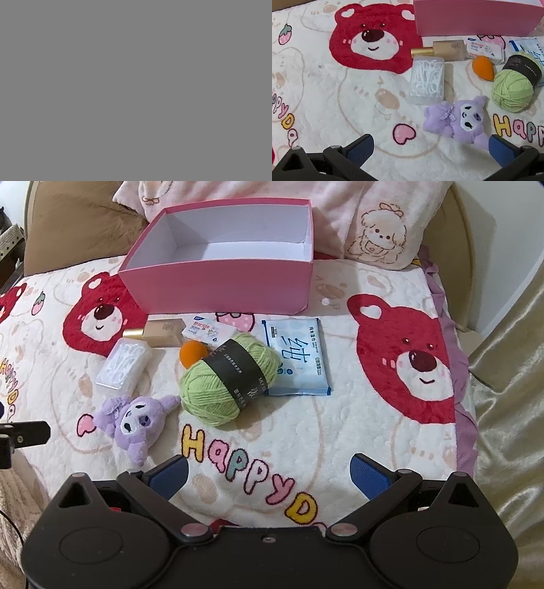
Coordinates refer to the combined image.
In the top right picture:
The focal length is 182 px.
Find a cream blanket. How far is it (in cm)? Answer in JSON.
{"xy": [330, 90], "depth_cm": 32.8}
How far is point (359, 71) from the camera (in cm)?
34.6
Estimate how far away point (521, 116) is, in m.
0.313
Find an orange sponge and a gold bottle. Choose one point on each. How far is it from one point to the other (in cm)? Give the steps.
Orange sponge: at (483, 67), depth: about 33.0 cm
Gold bottle: at (447, 49), depth: about 34.6 cm
Difference across the image: about 7.7 cm
Depth difference = 34.6 - 33.0 = 1.6 cm
Total distance = sqrt(difference across the image^2 + depth difference^2) = sqrt(7.7^2 + 1.6^2) = 7.9 cm
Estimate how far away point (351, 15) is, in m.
0.410
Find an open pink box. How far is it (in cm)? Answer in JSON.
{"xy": [476, 17], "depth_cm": 33.0}
